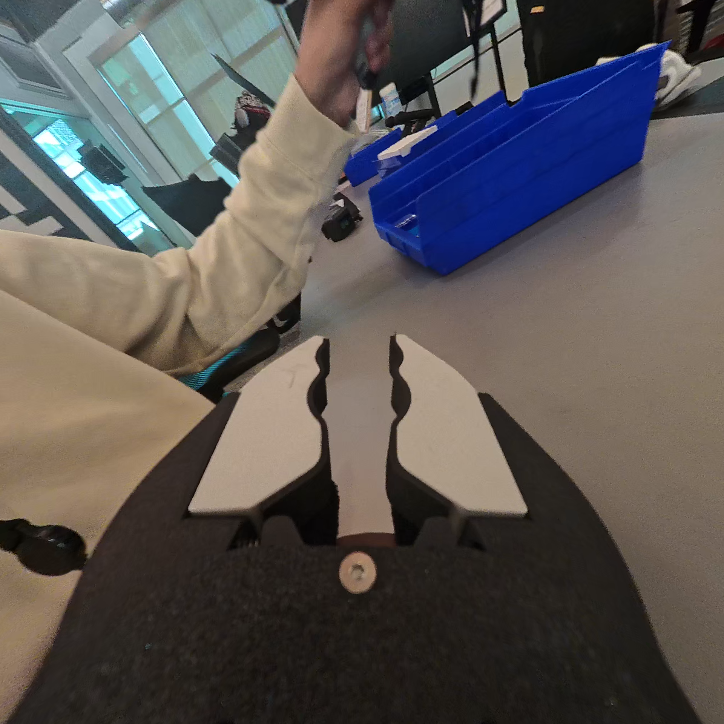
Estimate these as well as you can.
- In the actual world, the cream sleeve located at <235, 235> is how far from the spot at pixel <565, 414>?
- 1.3 ft
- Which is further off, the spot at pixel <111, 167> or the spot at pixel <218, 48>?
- the spot at pixel <218, 48>
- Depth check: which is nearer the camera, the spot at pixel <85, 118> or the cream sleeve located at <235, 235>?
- the cream sleeve located at <235, 235>
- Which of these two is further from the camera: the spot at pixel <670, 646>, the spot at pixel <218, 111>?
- the spot at pixel <218, 111>
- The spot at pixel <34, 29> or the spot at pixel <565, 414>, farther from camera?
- the spot at pixel <34, 29>
